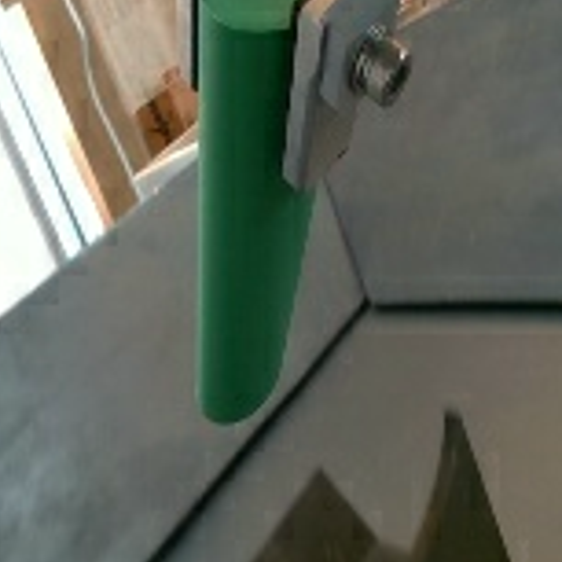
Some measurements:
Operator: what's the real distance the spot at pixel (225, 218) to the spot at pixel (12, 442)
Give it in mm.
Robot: 337 millimetres
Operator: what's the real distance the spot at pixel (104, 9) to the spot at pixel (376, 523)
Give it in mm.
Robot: 2950 millimetres
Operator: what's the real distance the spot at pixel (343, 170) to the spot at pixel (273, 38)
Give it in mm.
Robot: 479 millimetres
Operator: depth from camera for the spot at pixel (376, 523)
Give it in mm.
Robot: 330 millimetres
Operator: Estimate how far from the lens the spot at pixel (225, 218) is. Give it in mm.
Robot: 148 millimetres
